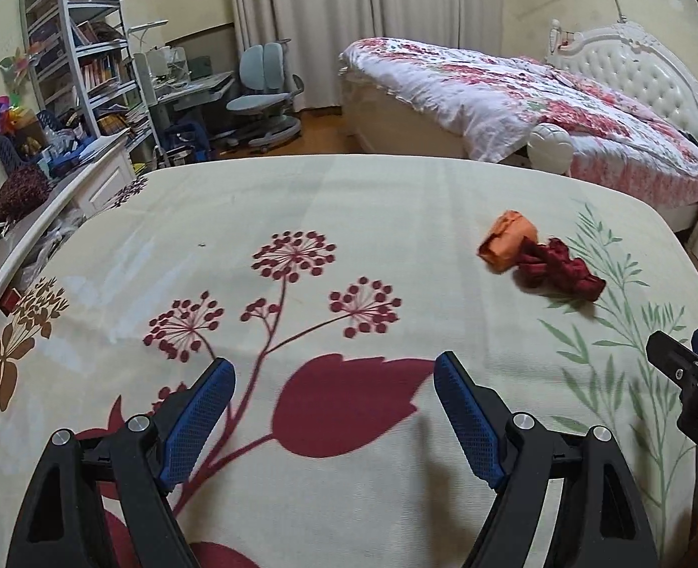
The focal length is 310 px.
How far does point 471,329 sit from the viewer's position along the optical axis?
0.158 m

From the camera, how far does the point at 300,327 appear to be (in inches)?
6.54

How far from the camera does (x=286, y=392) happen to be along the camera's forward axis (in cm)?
14.0

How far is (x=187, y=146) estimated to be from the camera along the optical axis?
4.739 feet

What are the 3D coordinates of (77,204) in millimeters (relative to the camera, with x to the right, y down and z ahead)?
(-821, -240, 636)

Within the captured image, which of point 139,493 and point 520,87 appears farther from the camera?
point 520,87

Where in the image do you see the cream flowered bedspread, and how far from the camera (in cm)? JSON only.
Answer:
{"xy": [329, 204], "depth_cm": 25.3}

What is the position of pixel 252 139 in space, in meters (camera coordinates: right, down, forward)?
(-0.715, -1.084, 2.048)

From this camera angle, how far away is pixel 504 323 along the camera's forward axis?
6.26 inches

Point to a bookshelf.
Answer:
(79, 44)

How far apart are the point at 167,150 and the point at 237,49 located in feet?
3.992

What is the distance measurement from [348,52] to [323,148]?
0.695 meters

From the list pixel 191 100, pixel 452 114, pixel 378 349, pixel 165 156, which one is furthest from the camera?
pixel 191 100

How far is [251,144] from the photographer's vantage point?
6.435 ft

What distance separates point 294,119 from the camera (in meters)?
2.154

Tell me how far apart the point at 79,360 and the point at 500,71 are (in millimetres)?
1476

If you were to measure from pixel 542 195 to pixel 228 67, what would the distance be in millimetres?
2803

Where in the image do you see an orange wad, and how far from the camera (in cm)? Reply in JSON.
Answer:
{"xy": [507, 239], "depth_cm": 18.5}

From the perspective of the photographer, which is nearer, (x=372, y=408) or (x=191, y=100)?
(x=372, y=408)

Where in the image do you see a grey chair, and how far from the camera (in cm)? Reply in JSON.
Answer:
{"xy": [264, 94], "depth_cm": 202.2}

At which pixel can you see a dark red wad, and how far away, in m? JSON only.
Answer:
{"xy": [557, 271], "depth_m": 0.162}

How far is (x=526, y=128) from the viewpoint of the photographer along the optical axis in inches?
17.98
